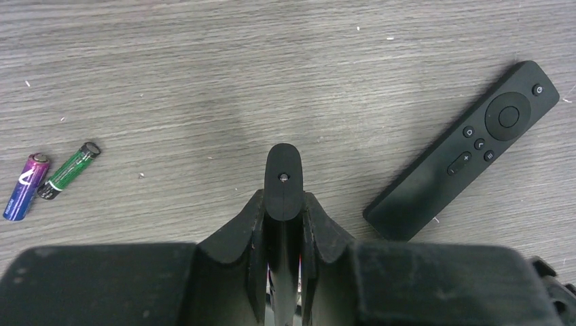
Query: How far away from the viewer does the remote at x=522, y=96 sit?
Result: 19.1 centimeters
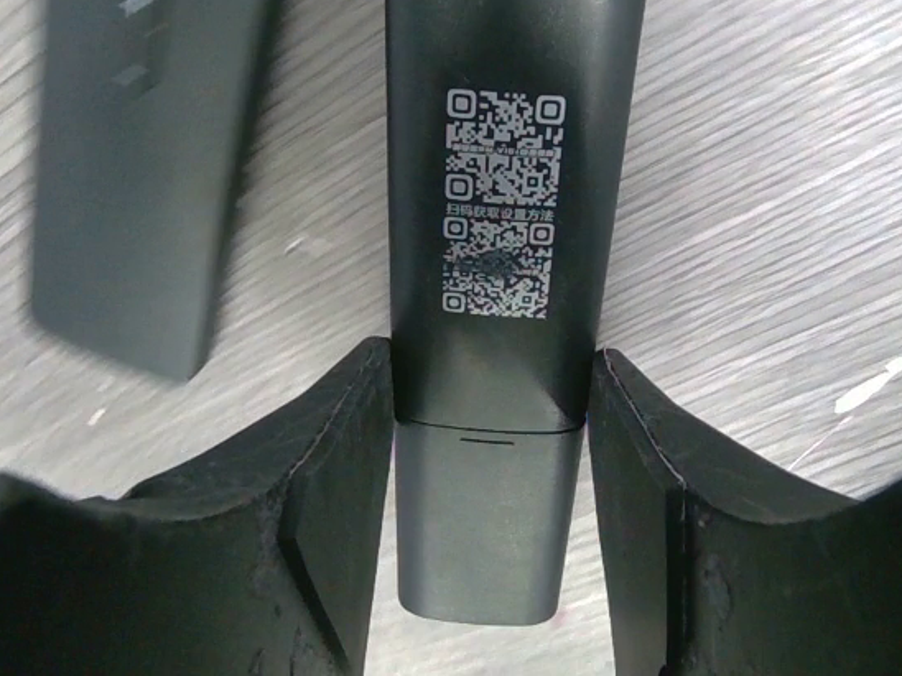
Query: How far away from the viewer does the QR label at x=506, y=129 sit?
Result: 11.3 centimeters
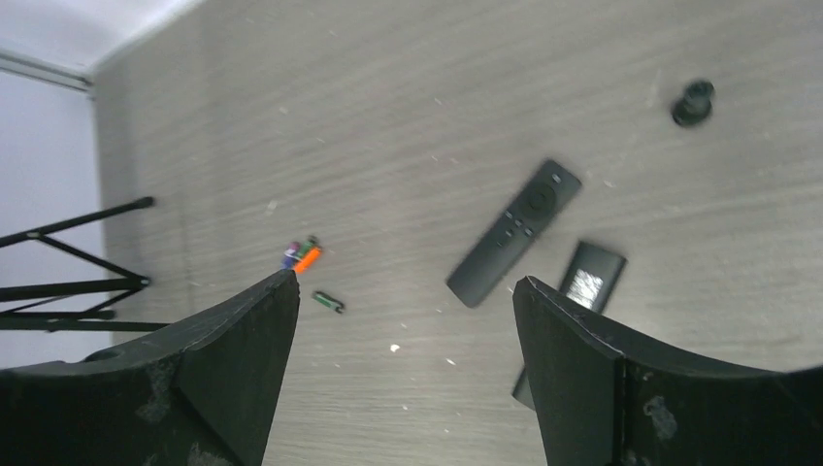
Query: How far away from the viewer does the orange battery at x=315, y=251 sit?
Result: 49.0 centimeters
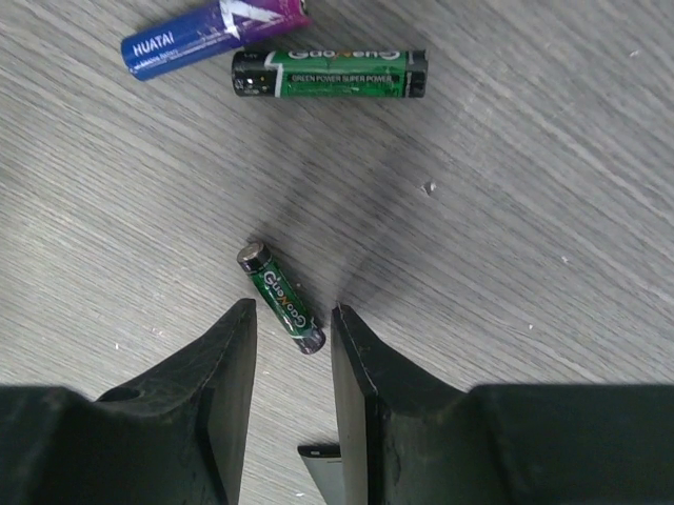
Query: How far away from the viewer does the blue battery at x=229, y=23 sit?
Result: 9.4 centimeters
